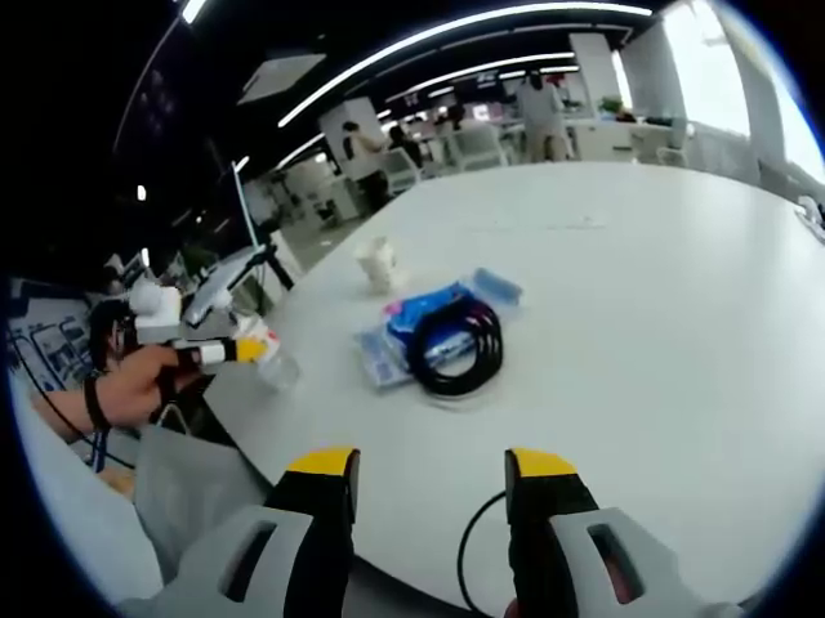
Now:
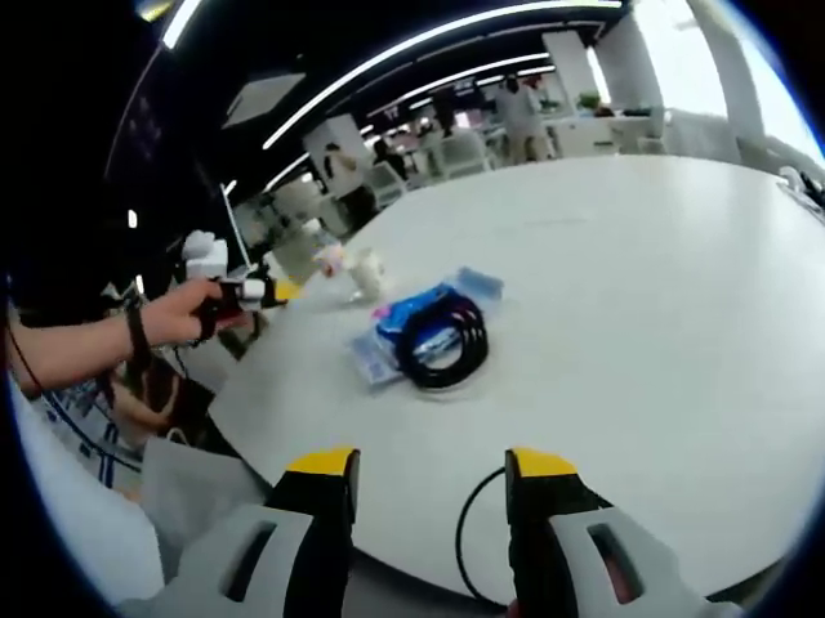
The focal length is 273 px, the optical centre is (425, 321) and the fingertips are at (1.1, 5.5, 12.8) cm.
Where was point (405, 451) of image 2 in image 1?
[410, 459]
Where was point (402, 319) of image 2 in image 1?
[415, 319]
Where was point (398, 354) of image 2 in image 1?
[409, 356]
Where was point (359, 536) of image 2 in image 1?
[359, 541]
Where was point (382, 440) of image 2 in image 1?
[386, 445]
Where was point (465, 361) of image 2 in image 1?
[479, 370]
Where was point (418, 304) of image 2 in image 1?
[432, 304]
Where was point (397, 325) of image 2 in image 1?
[409, 324]
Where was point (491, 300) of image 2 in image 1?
[508, 306]
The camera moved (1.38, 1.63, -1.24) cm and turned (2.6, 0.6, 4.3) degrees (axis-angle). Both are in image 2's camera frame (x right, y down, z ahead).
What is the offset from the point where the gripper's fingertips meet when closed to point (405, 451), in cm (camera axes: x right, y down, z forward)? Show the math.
Same point in image 1: (410, 459)
Lens distortion: small
With the camera's turn undone = (410, 459) rotated by (-2.6, -0.6, -4.3) degrees = (418, 476)
Shift in y = 476 - 451 = 25 px
Pixels from centre = 476 - 321 = 155 px
Depth = (focal length * move down - pixels from centre * move ahead) / shift = (273 * 1.63 - 155 * (-1.24)) / 25 = (444.99 - (-192.2)) / 25 = 637.19 / 25 = 25.5 cm
Right of the camera ~ -2.1 cm
Down from the camera ~ 13.3 cm
From the fingertips = (right, down, depth) - fingertips = (-2.1, 13.3, 25.5) - (1.1, 5.5, 12.8) = (-3.2, 7.8, 12.7) cm
If I closed now, would that point be between the fingertips? no
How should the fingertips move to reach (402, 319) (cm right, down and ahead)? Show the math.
Same point in image 1: (415, 319)
Lens distortion: small
With the camera's turn undone = (415, 319) rotated by (-2.6, -0.6, -4.3) degrees = (412, 332)
Shift in y = 332 - 319 = 13 px
Pixels from centre = 332 - 321 = 11 px
Depth = (focal length * move down - pixels from centre * move ahead) / shift = (273 * 1.63 - 11 * (-1.24)) / 13 = (444.99 - (-13.64)) / 13 = 458.63 / 13 = 35.3 cm
Right of the camera = (x - centre x) * depth / focal length = (402 - 425) * 35.3 / 273 = -3.0 cm
Down from the camera = (y - centre y) * depth / focal length = (319 - 321) * 35.3 / 273 = -0.3 cm
From the fingertips = (right, down, depth) - fingertips = (-3.0, -0.3, 35.3) - (1.1, 5.5, 12.8) = (-4.1, -5.8, 22.5) cm
If I closed now, would that point be between the fingertips? no
